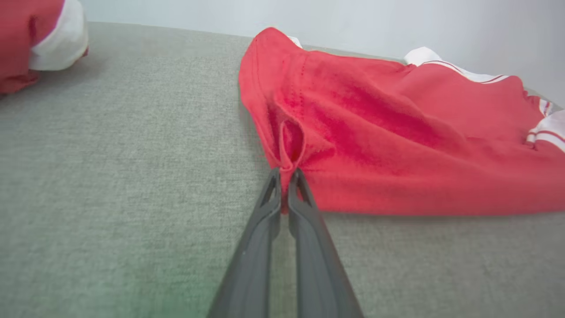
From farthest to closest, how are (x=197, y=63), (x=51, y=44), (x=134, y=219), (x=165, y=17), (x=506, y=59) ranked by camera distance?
(x=506, y=59)
(x=165, y=17)
(x=197, y=63)
(x=51, y=44)
(x=134, y=219)

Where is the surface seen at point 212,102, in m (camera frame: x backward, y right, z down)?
(-0.166, -0.055, -0.052)

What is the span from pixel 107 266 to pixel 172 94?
0.414 ft

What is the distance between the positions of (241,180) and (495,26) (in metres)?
0.768

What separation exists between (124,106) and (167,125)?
0.039 metres

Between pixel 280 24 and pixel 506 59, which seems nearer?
pixel 280 24

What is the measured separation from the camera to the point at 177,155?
13.1 cm

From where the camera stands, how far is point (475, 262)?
12.6cm

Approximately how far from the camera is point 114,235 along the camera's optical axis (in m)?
0.099

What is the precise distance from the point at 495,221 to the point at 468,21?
596 millimetres

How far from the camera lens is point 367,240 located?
12.0 centimetres

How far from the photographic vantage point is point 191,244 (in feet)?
0.338

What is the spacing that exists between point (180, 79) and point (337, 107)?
0.134m

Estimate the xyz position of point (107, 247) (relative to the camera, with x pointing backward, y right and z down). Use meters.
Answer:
(-0.095, -0.082, 0.036)

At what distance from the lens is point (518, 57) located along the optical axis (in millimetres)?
573

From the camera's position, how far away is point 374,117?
173 millimetres

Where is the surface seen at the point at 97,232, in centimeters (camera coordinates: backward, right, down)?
(-9.8, -8.9, 3.0)

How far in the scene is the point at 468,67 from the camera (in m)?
0.577

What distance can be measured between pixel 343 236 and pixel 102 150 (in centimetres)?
14.9

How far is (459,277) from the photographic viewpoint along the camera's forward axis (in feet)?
0.387

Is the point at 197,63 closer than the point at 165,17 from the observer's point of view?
Yes

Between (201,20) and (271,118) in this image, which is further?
(201,20)

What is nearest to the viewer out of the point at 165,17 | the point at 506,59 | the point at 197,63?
the point at 197,63
